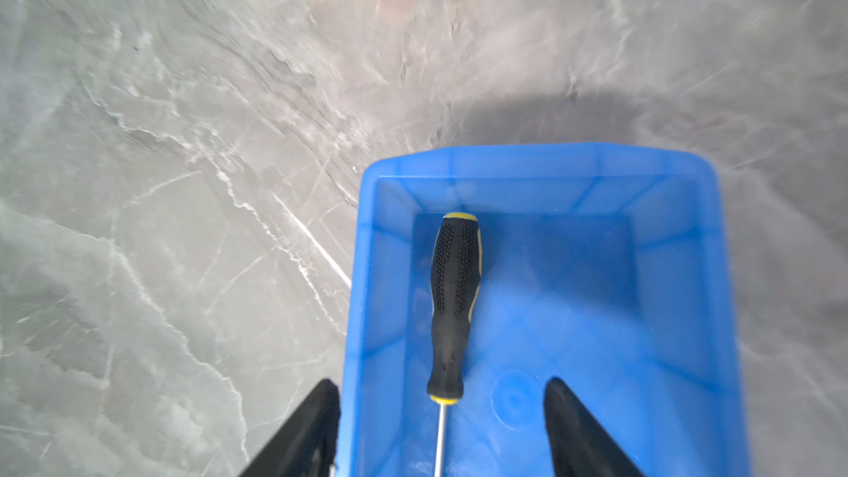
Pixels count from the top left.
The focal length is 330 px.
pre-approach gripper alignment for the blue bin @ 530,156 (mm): right: 41 / up: 46
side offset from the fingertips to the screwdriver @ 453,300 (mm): right: 12
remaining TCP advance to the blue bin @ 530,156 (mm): 63
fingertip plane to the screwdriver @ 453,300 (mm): 60
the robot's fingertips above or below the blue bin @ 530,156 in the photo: below
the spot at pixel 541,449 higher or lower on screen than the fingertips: lower
